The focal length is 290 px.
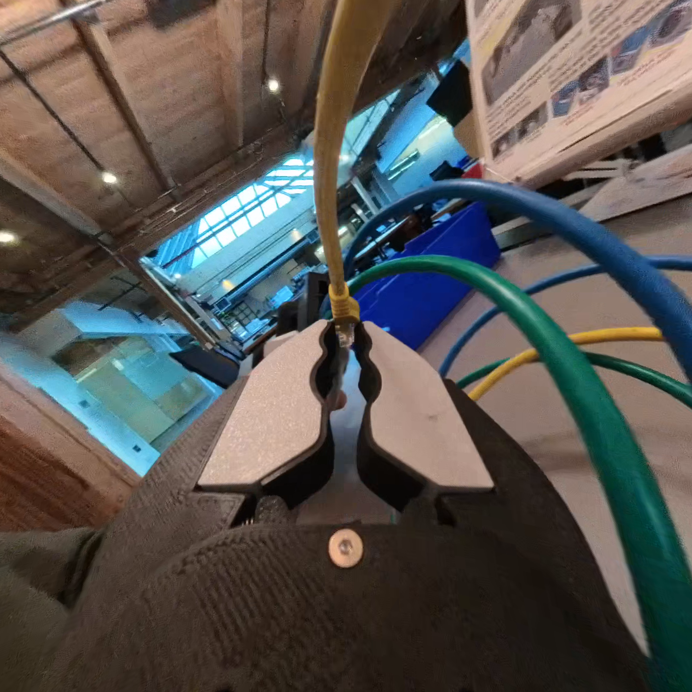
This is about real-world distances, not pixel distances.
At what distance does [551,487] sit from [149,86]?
4.616 metres

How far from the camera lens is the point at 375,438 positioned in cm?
7.4

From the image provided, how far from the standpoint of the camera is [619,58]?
27.5cm

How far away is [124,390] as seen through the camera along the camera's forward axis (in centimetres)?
493.5

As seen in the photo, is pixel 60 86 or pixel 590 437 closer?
pixel 590 437

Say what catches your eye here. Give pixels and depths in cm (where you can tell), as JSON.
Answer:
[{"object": "blue bin", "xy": [423, 296], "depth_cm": 42.4}, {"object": "blue cord", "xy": [562, 217]}, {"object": "yellow cord", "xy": [329, 150]}, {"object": "poster", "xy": [580, 74], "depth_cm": 30.5}, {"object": "green cord", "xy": [524, 318]}]

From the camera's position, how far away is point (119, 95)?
279.7 centimetres

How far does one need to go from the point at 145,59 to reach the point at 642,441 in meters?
4.412

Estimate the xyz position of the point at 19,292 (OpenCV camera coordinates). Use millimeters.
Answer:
(-4547, -745, 4041)

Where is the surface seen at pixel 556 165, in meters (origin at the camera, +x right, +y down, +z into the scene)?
(0.241, -0.207, 0.332)

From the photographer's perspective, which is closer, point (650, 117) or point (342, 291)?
point (342, 291)

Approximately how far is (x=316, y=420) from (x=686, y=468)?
175mm

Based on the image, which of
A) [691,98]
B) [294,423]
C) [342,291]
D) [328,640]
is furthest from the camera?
[691,98]

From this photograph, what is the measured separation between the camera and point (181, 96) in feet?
11.304

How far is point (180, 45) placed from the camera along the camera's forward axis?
292.5 cm

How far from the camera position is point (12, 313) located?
4.006 meters

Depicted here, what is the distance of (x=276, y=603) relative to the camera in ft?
0.143

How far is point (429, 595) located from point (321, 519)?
0.245m
